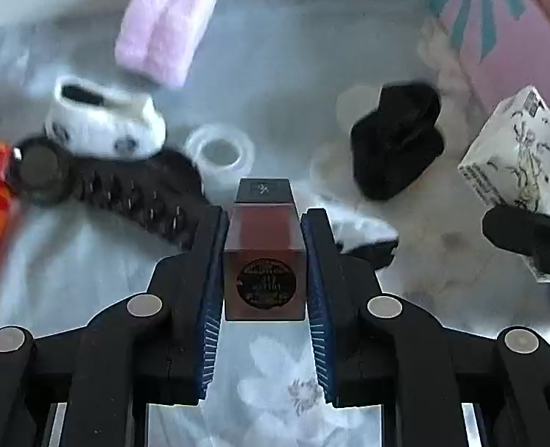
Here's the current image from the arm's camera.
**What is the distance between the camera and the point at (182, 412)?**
Approximately 23.6cm.

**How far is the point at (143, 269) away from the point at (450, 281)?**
Approximately 19.7cm.

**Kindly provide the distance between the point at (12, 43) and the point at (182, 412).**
Approximately 27.9cm.

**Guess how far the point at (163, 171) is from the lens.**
Approximately 25.5cm.

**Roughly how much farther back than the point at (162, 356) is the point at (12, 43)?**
Approximately 19.9cm.

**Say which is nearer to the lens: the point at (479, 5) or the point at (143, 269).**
The point at (143, 269).

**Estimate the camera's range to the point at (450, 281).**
Approximately 28.8cm.

